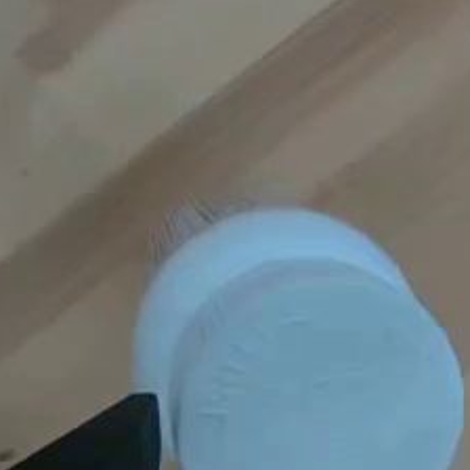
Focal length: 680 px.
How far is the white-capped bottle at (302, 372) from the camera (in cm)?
11.0
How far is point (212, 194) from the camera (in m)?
0.226
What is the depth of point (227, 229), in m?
0.136
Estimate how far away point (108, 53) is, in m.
0.209
